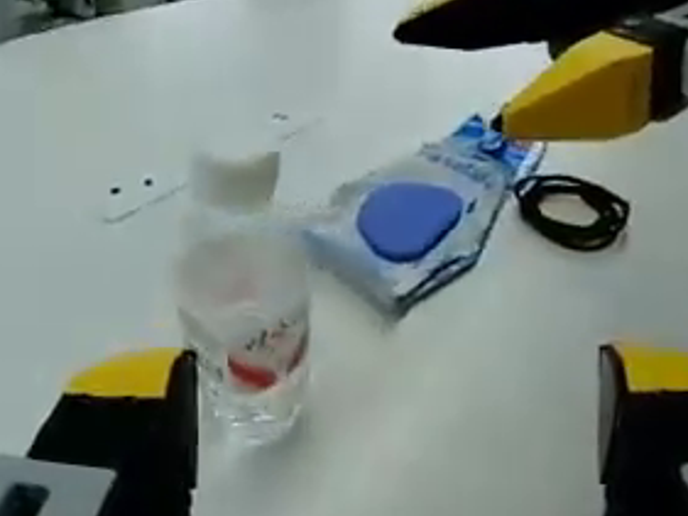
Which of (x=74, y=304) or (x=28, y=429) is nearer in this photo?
(x=28, y=429)

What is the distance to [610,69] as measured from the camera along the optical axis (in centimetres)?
12.8

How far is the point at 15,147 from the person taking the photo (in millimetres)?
478

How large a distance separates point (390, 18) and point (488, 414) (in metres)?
0.957

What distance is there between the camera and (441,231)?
1.408ft

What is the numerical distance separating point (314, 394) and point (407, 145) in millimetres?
345

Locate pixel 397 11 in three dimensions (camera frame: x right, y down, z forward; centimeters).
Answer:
(12.0, -56.7, 108.7)

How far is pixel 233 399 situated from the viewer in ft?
0.790

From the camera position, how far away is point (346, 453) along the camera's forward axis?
0.279 meters

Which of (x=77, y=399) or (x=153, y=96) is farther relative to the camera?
(x=153, y=96)

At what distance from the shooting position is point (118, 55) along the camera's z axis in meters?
0.716

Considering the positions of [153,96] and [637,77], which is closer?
[637,77]

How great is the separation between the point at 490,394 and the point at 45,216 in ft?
1.259

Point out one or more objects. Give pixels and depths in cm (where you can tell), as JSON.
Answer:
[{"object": "coiled black cable", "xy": [574, 209]}, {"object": "blue packet", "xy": [417, 218], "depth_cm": 43.6}, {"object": "water bottle", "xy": [243, 294]}]

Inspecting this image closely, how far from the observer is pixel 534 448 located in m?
0.281

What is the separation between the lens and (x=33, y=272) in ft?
1.155

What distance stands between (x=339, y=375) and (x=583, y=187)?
1.099 feet

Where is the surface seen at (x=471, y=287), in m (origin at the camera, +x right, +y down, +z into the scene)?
(0.097, 0.025, 0.392)
